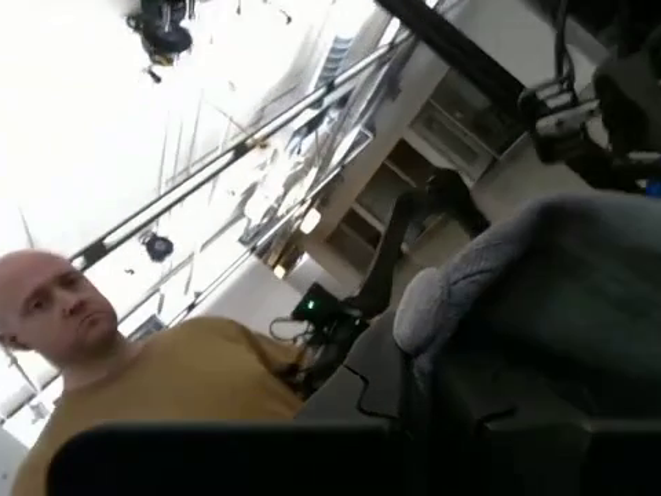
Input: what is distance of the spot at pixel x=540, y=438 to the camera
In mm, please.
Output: Roughly 42 millimeters from the viewpoint.
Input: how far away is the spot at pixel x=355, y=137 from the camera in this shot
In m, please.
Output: Close to 5.569 meters.
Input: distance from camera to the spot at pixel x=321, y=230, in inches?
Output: 215.7 inches.
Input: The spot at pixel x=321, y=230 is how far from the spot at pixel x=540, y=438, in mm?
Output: Roughly 5444 millimeters.
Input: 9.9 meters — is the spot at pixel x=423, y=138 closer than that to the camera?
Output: Yes.
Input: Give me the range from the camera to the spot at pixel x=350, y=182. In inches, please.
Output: 217.6 inches.
